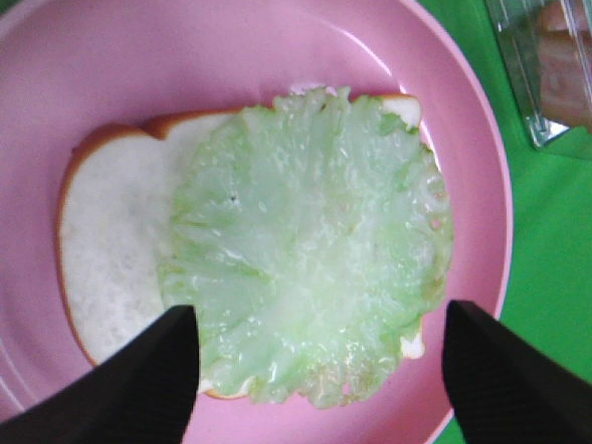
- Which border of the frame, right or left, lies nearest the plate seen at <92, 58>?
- Left.
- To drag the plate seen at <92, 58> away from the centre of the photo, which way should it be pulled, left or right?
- Left.
